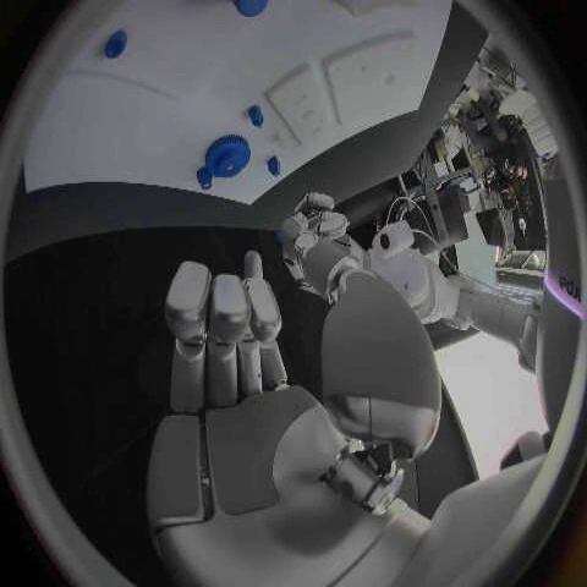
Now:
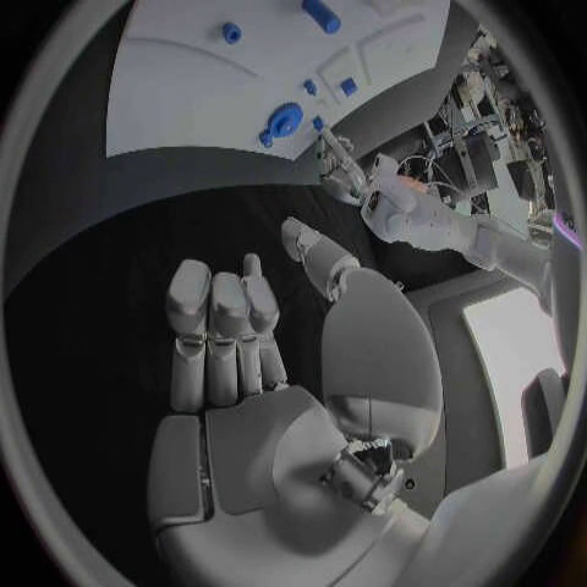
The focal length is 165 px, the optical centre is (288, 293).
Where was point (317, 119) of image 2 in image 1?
[272, 159]
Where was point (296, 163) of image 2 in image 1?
[253, 207]
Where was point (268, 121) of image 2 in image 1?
[205, 157]
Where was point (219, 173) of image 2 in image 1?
[156, 211]
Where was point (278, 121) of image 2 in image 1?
[216, 157]
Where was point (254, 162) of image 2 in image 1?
[199, 202]
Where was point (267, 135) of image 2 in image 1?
[205, 173]
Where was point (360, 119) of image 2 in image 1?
[326, 165]
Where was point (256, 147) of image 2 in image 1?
[196, 186]
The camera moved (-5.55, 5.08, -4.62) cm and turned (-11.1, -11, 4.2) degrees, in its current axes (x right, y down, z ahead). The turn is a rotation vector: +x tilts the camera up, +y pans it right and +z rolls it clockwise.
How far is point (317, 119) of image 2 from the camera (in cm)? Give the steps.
Same point in image 1: (272, 159)
Lens distortion: too large to triangulate
Estimated depth ≈ 24.8 cm
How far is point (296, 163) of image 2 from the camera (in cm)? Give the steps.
Same point in image 1: (253, 207)
Lens distortion: too large to triangulate
Estimated depth ≈ 42.7 cm
